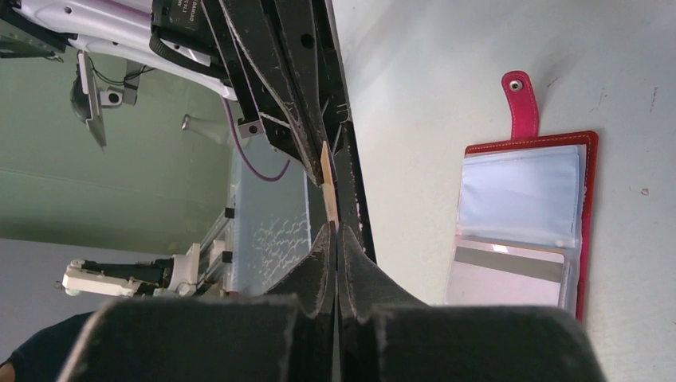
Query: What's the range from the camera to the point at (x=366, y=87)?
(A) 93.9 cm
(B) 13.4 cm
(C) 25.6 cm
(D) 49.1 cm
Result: (D)
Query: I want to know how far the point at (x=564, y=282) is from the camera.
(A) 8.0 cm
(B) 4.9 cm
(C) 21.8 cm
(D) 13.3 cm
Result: (C)
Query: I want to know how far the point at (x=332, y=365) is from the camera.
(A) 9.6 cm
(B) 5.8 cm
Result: (B)
